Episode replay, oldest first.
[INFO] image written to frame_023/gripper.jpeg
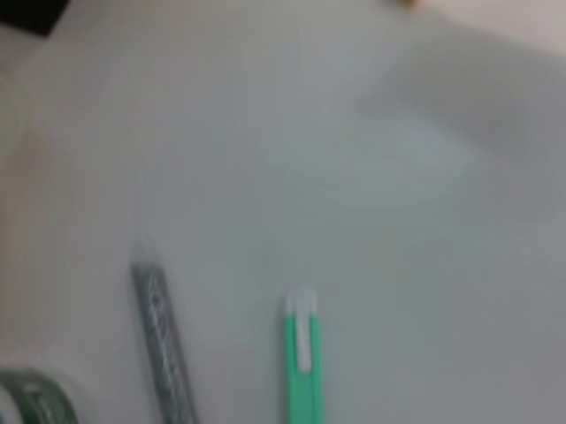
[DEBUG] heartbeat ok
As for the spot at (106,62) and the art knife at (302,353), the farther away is the spot at (106,62).
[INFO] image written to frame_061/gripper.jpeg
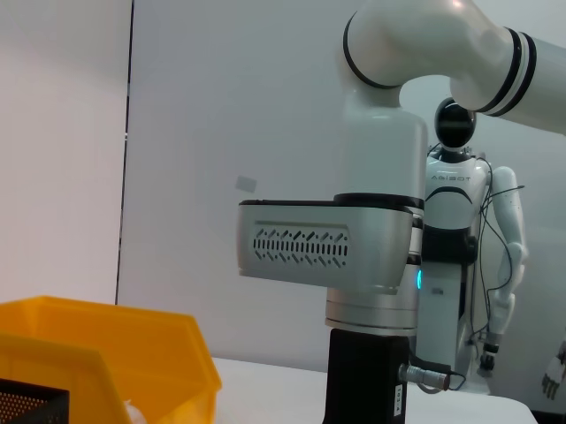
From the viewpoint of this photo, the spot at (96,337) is 0.543 m away.
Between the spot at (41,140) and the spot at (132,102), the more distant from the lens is the spot at (132,102).
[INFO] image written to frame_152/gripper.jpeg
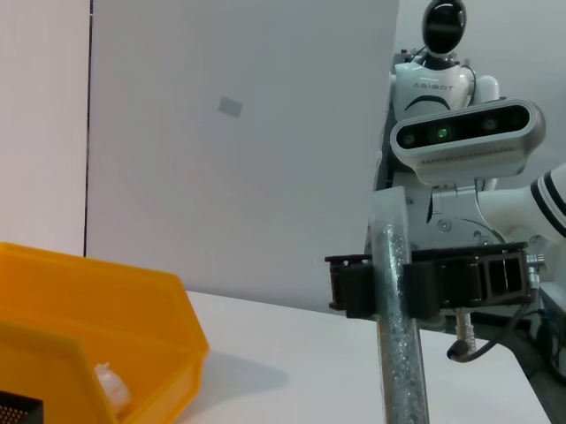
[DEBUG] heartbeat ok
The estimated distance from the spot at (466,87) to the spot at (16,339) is 2.087 m.
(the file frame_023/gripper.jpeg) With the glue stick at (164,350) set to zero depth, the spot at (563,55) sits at 0.104 m.
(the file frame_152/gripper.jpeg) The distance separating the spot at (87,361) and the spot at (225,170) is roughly 0.428 m.
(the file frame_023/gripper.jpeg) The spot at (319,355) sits 0.264 m from the camera.
